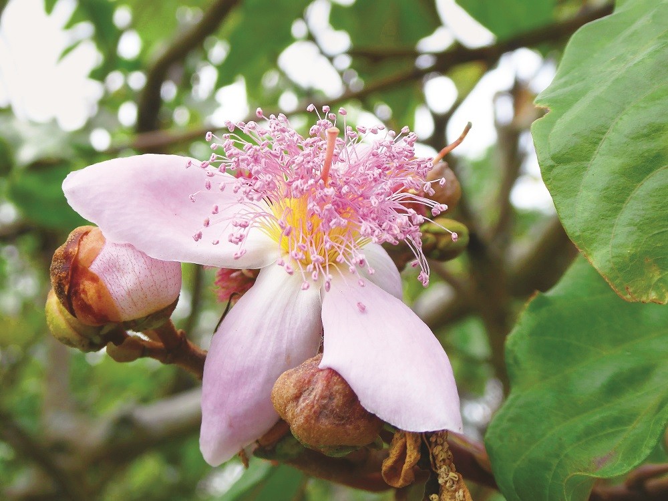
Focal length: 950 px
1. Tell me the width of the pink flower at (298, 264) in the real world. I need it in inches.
approx. 1.9 in
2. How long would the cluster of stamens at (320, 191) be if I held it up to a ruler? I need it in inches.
approx. 1.2 in
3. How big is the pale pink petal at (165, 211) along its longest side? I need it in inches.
approx. 1.0 in
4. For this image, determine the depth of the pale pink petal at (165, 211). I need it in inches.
approx. 4.3 in
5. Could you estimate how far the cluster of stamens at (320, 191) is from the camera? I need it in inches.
approx. 4.4 in
